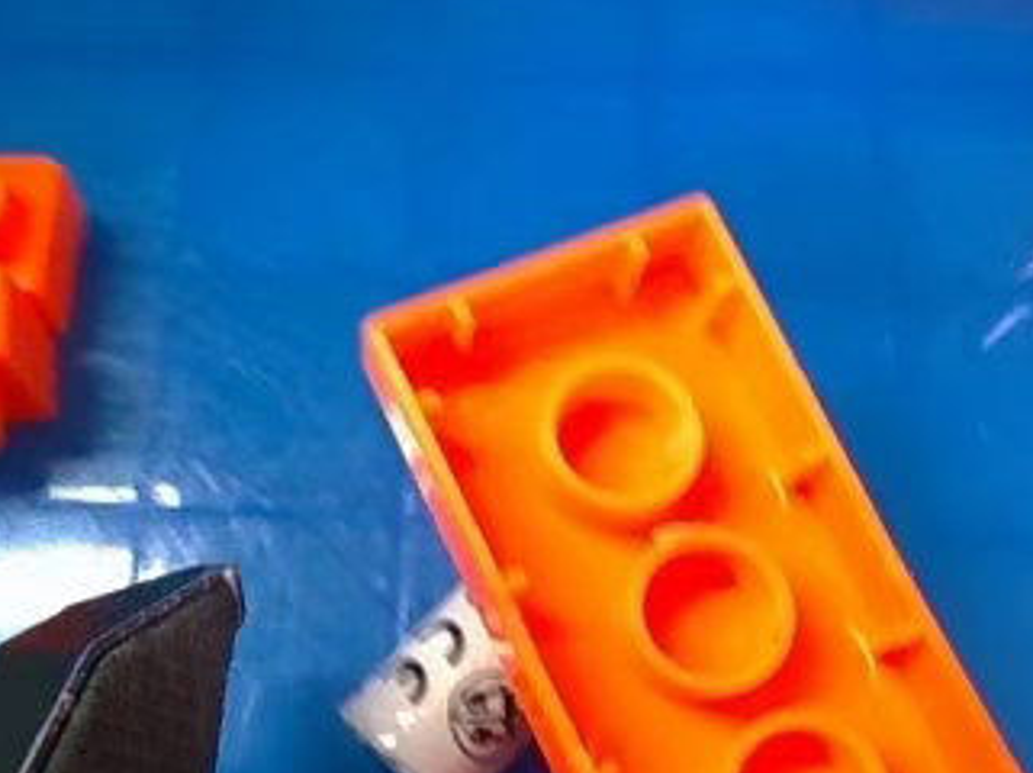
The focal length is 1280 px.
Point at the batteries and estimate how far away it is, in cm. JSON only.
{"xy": [439, 706], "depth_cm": 11.4}
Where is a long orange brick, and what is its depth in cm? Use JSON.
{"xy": [725, 626], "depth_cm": 10.6}
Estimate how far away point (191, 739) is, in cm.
9.1
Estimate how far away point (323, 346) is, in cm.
14.0
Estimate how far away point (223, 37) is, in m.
0.153
